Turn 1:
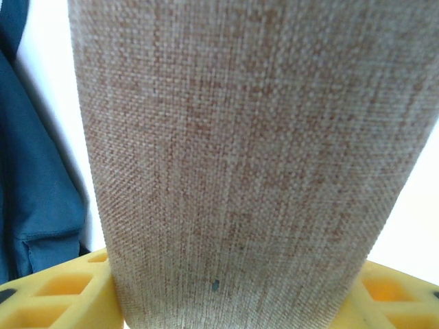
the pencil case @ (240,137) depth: 2 inches
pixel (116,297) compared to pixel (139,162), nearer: pixel (139,162)
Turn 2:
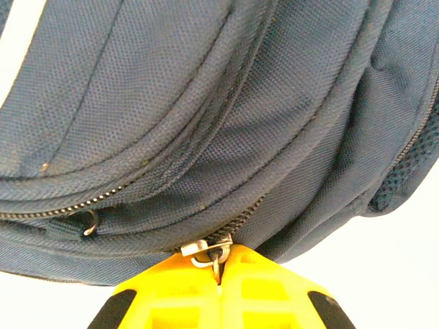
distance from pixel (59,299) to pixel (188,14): 7 inches
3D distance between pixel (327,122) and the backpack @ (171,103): 2 inches
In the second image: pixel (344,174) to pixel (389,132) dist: 1 inch
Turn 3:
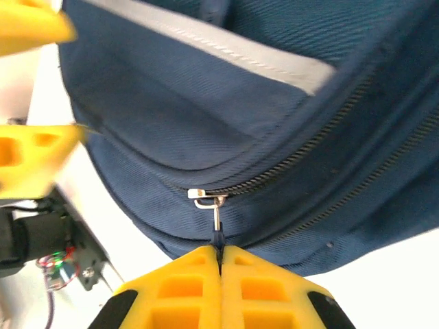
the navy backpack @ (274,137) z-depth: 3 inches
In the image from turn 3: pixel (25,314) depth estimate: 20 inches
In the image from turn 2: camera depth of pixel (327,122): 3 inches
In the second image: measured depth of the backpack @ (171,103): 3 inches
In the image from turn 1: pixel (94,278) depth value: 3 inches
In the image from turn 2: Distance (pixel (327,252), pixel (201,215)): 5 inches
